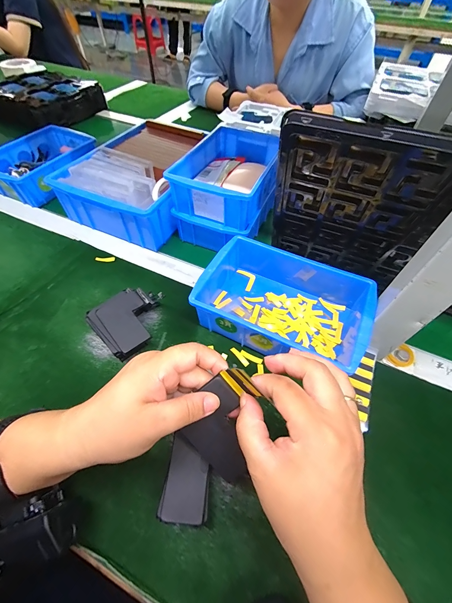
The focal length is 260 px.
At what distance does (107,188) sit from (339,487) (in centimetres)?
48.1

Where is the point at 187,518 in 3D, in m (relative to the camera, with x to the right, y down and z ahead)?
(-0.032, 0.181, 0.217)

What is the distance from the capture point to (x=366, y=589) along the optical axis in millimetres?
140

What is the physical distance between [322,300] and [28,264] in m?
0.459

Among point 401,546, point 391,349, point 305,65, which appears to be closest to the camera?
point 401,546

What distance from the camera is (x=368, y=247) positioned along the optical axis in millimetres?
330

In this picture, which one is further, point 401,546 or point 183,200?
point 183,200

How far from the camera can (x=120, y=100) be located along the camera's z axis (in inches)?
35.76

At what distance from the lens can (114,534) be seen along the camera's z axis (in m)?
0.229

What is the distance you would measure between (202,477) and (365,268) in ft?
1.062

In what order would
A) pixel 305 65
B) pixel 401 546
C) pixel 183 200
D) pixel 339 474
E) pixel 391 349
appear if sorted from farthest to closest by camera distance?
1. pixel 305 65
2. pixel 183 200
3. pixel 391 349
4. pixel 401 546
5. pixel 339 474

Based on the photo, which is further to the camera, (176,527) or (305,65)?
(305,65)

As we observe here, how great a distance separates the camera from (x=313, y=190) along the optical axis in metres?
0.283

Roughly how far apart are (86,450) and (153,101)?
3.471ft

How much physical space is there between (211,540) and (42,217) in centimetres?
58.2

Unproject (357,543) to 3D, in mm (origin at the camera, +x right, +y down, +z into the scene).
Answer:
(73, 135, 145)

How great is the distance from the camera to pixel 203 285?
12.62 inches

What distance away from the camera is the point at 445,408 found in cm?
29.4

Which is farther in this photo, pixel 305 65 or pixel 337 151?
pixel 305 65

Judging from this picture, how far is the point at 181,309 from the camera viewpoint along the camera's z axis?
37.9cm

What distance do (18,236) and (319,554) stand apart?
0.588m

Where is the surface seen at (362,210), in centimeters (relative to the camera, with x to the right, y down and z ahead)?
(14.7, -9.8, 28.1)

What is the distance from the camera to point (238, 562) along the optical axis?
21.8 centimetres
